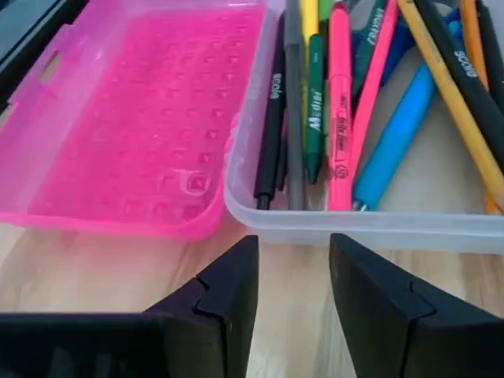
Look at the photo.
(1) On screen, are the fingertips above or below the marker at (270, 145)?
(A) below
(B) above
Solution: (A) below
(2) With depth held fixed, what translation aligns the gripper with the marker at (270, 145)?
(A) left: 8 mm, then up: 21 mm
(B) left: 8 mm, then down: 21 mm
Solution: (A) left: 8 mm, then up: 21 mm
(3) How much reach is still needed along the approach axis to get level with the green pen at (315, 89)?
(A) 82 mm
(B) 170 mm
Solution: (A) 82 mm
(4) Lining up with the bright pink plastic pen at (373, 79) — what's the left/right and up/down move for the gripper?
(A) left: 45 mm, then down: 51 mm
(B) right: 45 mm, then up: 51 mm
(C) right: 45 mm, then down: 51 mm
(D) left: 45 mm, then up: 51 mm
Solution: (B) right: 45 mm, then up: 51 mm
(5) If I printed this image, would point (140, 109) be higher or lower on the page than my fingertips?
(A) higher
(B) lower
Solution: (A) higher
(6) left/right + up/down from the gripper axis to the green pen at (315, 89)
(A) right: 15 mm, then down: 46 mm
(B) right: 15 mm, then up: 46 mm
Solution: (B) right: 15 mm, then up: 46 mm
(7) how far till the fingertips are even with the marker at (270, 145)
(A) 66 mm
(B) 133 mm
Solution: (A) 66 mm
